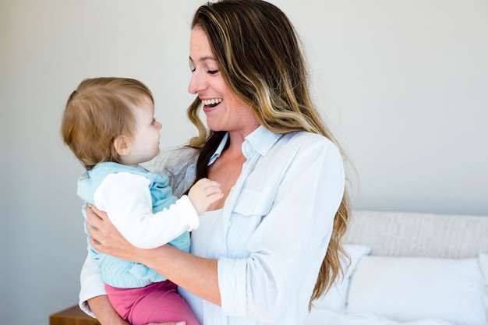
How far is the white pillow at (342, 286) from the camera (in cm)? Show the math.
Opposite edges: (363, 245), (326, 309)
Real span ≈ 35.3 cm
Span in pixels = √((363 - 326)² + (309 - 245)²) = 74 px
Focal length ≈ 640 px
Distance = focal length · real span / span in pixels = 640 · 35.3 / 74 = 305.3 cm
